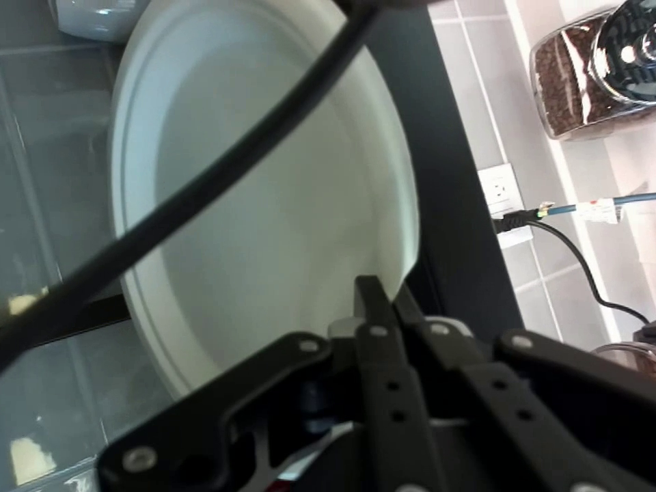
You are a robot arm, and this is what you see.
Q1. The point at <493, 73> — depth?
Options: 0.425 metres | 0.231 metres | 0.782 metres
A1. 0.782 metres

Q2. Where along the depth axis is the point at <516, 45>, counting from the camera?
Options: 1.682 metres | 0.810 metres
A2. 0.810 metres

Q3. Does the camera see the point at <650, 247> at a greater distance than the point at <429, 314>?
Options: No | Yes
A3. Yes

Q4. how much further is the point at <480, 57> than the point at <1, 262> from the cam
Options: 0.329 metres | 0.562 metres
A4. 0.329 metres

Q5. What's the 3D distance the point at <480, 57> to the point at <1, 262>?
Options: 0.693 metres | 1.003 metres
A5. 0.693 metres

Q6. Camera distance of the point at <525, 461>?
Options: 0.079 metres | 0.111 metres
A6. 0.079 metres

